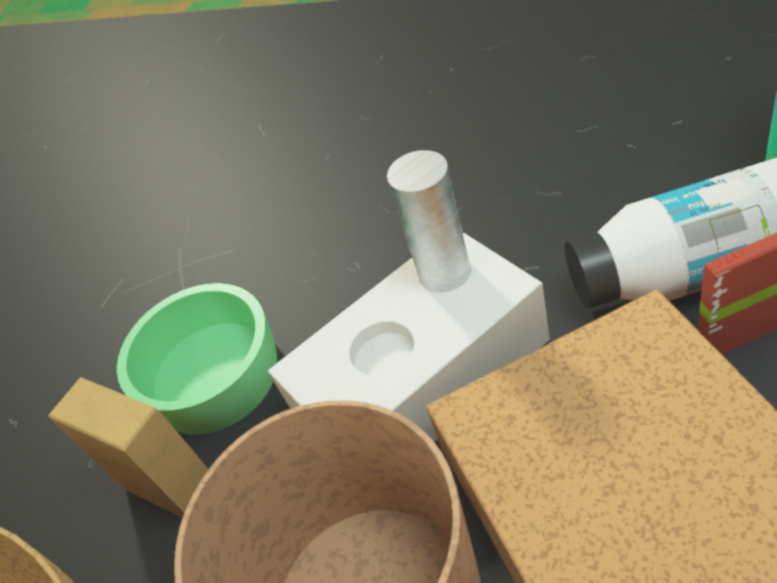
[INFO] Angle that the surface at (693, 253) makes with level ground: 55 deg
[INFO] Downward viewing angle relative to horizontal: 47 deg
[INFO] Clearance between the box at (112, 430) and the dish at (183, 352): 1.0 centimeters
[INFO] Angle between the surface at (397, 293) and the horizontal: 0 deg
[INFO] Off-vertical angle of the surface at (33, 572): 12 deg
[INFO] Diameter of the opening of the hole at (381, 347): 2.7 centimeters
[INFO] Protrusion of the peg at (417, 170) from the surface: 5.6 centimeters
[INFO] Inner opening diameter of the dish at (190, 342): 6.2 centimeters
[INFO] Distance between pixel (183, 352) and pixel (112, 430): 9.9 centimeters
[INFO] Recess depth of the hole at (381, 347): 0.8 centimeters
